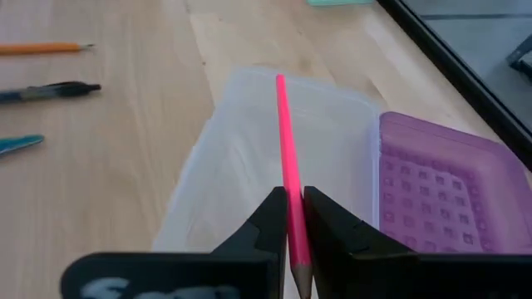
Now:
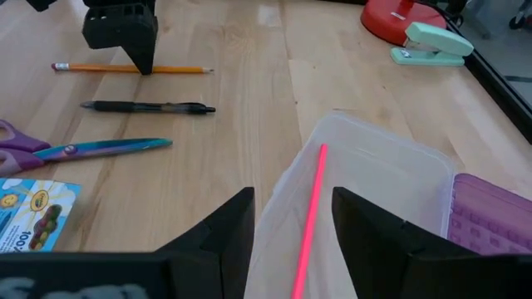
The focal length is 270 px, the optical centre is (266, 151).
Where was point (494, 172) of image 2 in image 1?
[414, 105]
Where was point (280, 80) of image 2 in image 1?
[181, 40]
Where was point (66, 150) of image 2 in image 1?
out of view
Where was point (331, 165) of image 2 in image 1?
[252, 129]
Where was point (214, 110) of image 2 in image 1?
[100, 87]
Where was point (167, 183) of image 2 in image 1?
[44, 191]
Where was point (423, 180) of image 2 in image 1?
[350, 126]
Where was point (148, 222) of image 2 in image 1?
[21, 249]
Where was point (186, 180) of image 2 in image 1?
[72, 182]
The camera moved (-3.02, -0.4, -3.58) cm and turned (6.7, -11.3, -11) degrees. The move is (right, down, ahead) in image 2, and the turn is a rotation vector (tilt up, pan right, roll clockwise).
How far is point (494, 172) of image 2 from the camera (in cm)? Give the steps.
Match in image 1: (414, 105)
Lens distortion: small
Corrected for the turn = (414, 105) rotated by (-6.7, 11.3, 11) degrees = (495, 171)
Parallax in x = 495 - 494 = 1 px, too small to triangulate
Depth by eye ~ 30.4 cm
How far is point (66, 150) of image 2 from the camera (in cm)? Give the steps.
Match in image 1: out of view, so can't triangulate
Depth by eye ~ 24.4 cm
